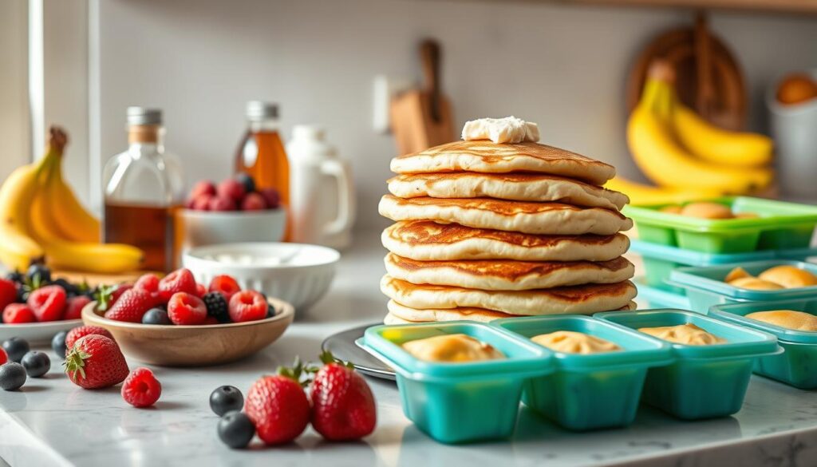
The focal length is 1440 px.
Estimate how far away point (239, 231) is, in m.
1.140
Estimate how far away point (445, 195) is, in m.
0.776
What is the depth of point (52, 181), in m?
1.124
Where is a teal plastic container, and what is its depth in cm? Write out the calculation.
Pixel: (460, 384)
Edge pixels: (364, 347), (520, 392)
Size in the image = √((520 - 364)² + (392 - 347)²) = 162 px
Physical size ≈ 7.7 cm
Distance from the camera = focal length · physical size / size in the image = 1440 · 7.7 / 162 = 68.4 cm
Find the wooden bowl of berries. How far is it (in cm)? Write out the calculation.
Pixel: (190, 319)
Edge pixels: (81, 314), (291, 322)
Size in the image = √((291 - 81)² + (322 - 314)²) = 210 px
Physical size ≈ 12.1 cm
Distance from the camera = focal length · physical size / size in the image = 1440 · 12.1 / 210 = 83.0 cm
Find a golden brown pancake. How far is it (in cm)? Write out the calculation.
Pixel: (496, 243)
Edge pixels: (380, 238), (625, 251)
Size in the image = √((625 - 380)² + (251 - 238)²) = 245 px
Physical size ≈ 13.0 cm
Distance from the camera = focal length · physical size / size in the image = 1440 · 13.0 / 245 = 76.4 cm
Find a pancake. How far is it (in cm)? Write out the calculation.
Pixel: (506, 214)
Edge pixels: (378, 207), (631, 224)
Size in the image = √((631 - 378)² + (224 - 207)²) = 254 px
Physical size ≈ 13.4 cm
Distance from the camera = focal length · physical size / size in the image = 1440 · 13.4 / 254 = 76.0 cm
